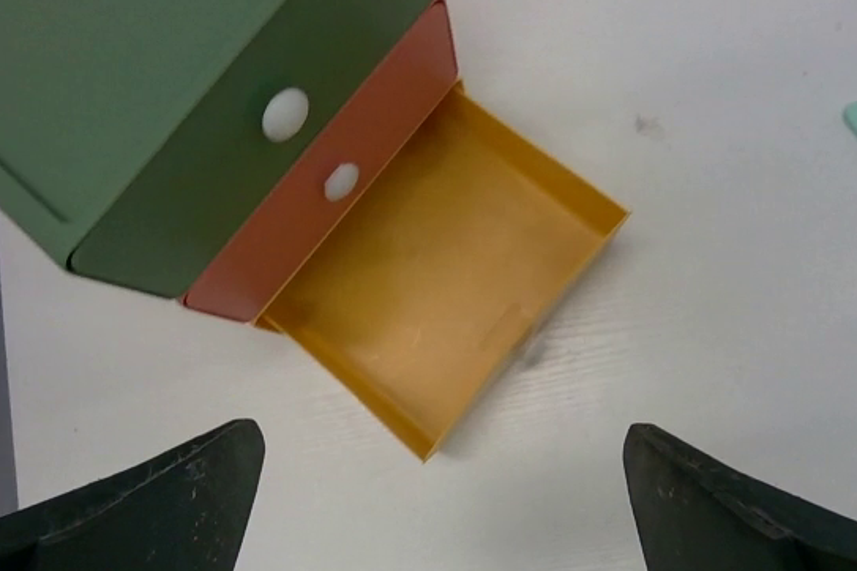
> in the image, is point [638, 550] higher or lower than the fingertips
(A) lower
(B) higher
A
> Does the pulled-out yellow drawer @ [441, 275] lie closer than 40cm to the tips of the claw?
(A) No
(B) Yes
B
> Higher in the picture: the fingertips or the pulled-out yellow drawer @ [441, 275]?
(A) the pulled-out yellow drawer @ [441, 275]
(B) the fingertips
A
